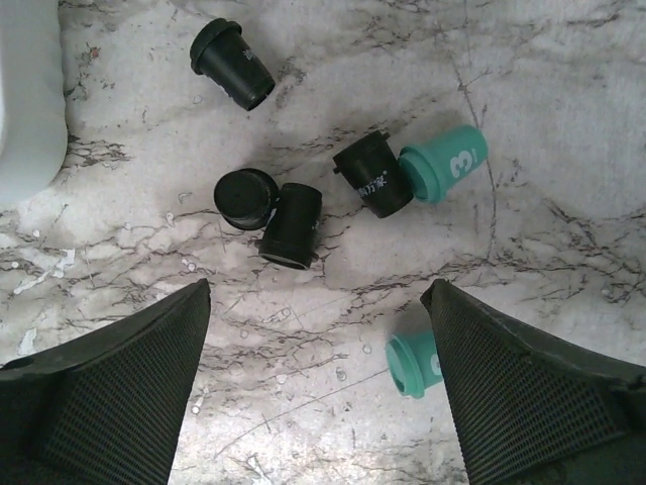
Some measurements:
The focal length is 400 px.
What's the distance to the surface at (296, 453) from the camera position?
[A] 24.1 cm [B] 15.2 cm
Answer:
[A]
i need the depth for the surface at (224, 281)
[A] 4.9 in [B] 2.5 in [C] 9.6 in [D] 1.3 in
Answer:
[C]
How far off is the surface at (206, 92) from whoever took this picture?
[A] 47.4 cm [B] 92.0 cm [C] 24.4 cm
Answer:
[C]
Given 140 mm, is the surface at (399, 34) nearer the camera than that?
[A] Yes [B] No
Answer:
[B]
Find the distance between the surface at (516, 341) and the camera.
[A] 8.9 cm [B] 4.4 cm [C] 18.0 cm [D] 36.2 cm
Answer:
[A]
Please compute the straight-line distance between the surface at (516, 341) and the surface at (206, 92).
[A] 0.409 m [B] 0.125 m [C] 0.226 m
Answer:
[C]
